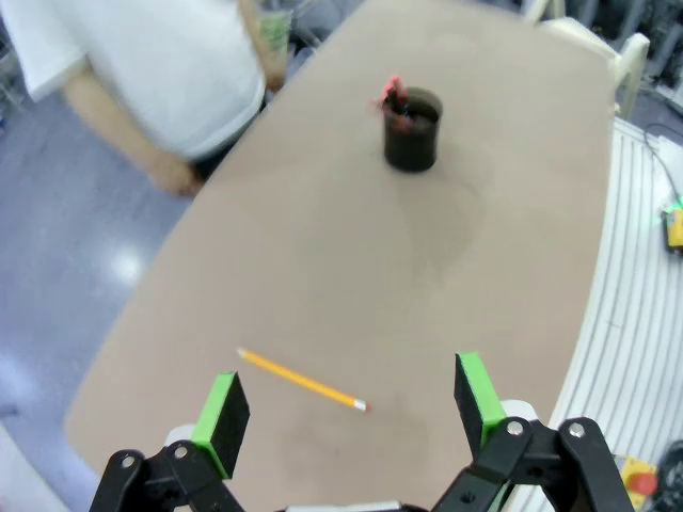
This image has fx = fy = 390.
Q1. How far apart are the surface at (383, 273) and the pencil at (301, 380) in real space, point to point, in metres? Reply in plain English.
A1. The surface at (383, 273) and the pencil at (301, 380) sit about 0.173 metres from each other.

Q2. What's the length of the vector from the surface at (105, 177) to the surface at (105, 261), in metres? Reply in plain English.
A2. The real-world distance between the surface at (105, 177) and the surface at (105, 261) is approximately 0.578 metres.

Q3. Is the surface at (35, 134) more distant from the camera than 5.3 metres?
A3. nope

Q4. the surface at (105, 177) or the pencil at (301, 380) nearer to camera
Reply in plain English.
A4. Checking the surface at (105, 177) against the pencil at (301, 380), the one with less depth is the pencil at (301, 380).

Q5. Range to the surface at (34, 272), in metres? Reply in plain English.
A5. By my estimate, the surface at (34, 272) is 1.743 metres from the camera.

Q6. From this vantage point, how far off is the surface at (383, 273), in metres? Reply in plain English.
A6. The picture puts the surface at (383, 273) at a depth of 0.506 metres.

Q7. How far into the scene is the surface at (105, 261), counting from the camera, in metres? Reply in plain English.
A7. The estimated depth of the surface at (105, 261) from the camera is 1.695 metres.

